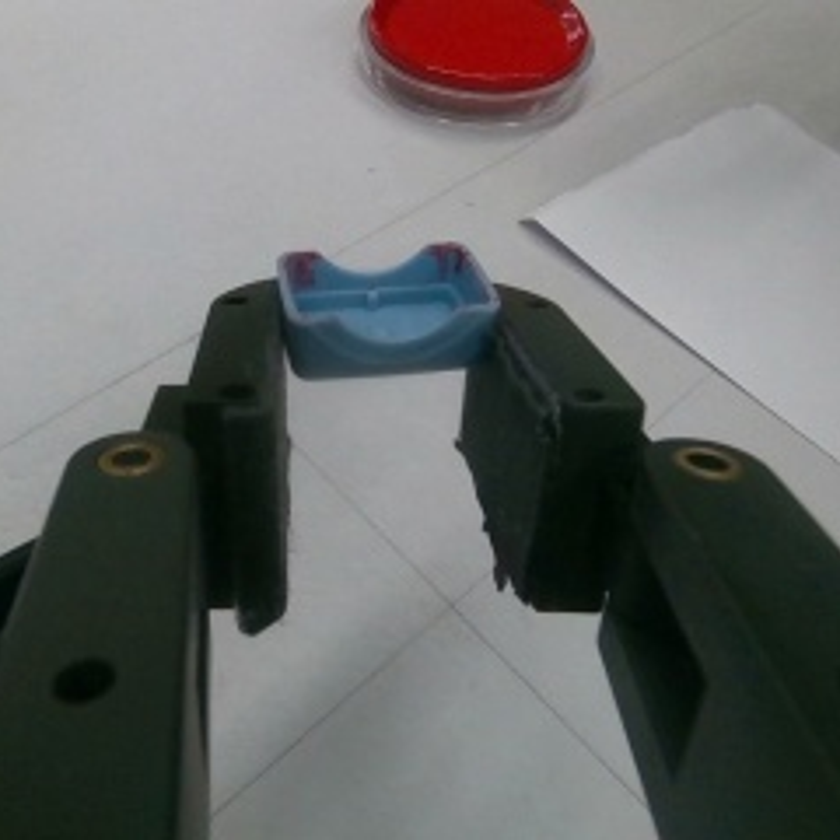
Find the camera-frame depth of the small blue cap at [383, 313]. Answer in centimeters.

10.9cm

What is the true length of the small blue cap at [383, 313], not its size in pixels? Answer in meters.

0.030m

